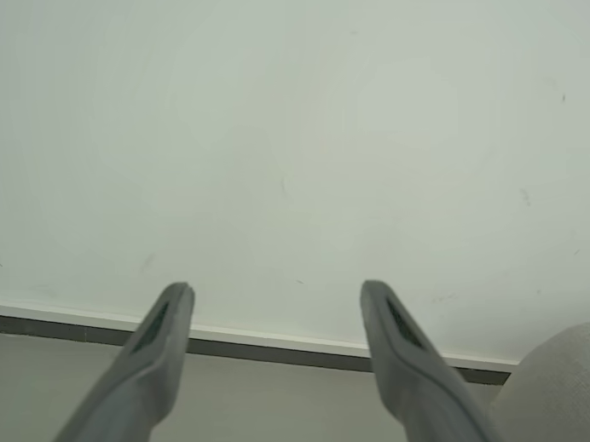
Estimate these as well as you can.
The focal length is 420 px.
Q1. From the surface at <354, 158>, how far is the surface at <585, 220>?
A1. around 45.9 centimeters

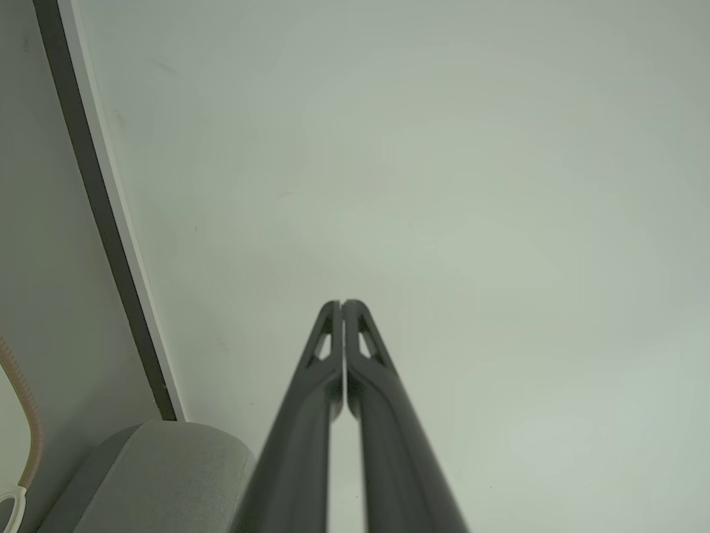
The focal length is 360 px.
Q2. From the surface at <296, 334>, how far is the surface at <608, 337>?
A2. around 69.1 centimeters

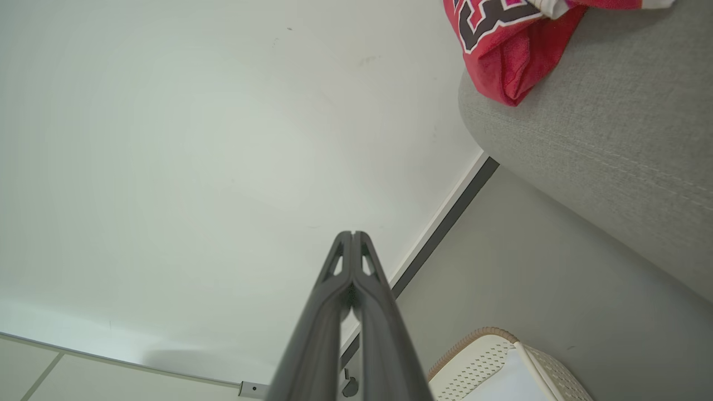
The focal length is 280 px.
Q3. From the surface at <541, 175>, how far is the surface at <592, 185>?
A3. around 7.0 centimeters

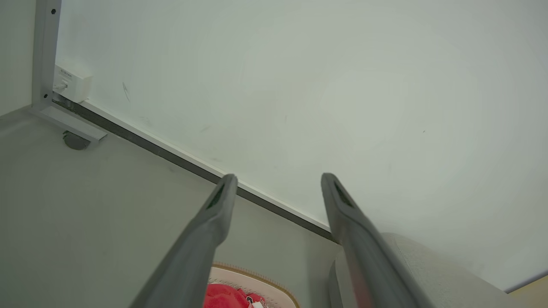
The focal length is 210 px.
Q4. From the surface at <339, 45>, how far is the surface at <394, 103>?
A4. around 24.8 centimeters

